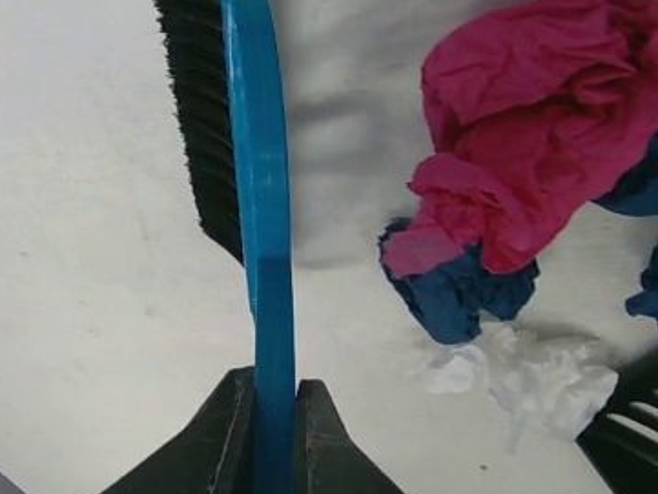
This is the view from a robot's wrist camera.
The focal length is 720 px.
Q: Distance between the spot at (186, 411) and the spot at (637, 234) please
1. 0.51 metres
2. 0.78 metres
3. 0.22 metres
4. 0.34 metres
A: 3
Q: What's the additional depth of the spot at (627, 473) compared with the spot at (637, 234)?
1. 0.03 metres
2. 0.06 metres
3. 0.10 metres
A: 2
Q: How far do you reckon the spot at (627, 473) is from the spot at (90, 20)?
1. 0.38 metres
2. 0.23 metres
3. 0.14 metres
4. 0.08 metres
A: 2
